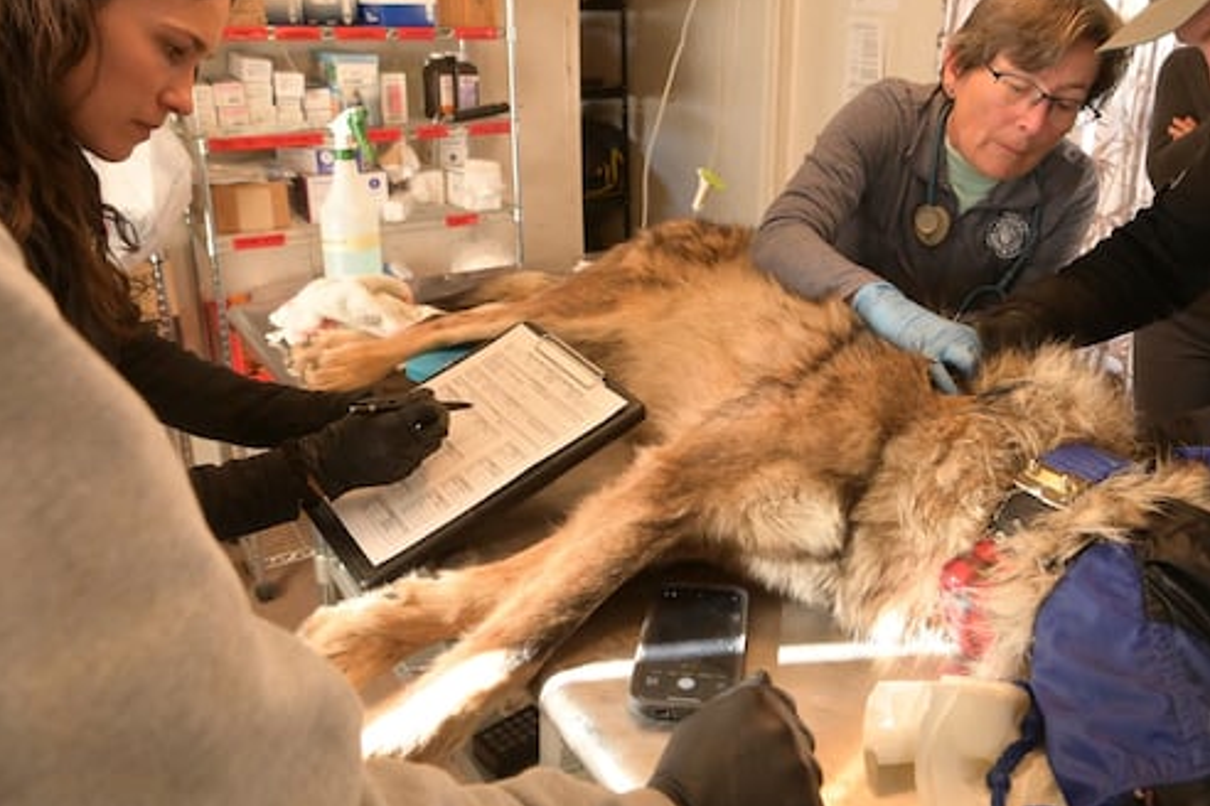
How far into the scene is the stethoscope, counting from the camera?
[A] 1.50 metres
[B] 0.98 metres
[A]
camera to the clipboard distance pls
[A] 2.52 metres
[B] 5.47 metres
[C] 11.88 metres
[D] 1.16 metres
[D]
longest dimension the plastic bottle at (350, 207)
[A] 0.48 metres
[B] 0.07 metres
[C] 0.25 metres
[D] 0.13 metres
[C]
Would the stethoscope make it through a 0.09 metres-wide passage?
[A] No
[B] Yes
[A]
